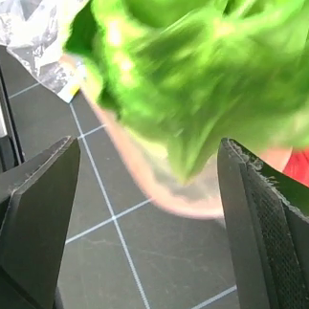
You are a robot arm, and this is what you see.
The left-right offset of the lettuce at (229, 28) with respect to the end effector is 1.1 inches to the right.
The along-axis distance from the fingertips to the lettuce at (229, 28) works out to 0.7 inches.
